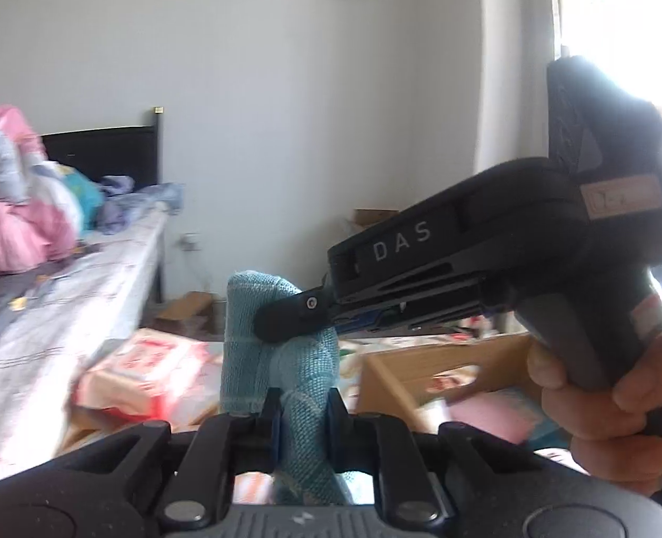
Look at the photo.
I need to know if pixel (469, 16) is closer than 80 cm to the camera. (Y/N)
N.
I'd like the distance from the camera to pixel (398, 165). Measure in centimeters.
It's 216.0 cm away.
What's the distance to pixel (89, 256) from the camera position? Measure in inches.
Around 35.6 in.
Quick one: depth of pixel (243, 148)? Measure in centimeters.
188.8 cm from the camera.
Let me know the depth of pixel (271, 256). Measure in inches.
82.4 in.
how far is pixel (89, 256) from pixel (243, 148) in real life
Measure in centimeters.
Around 115.1 cm.
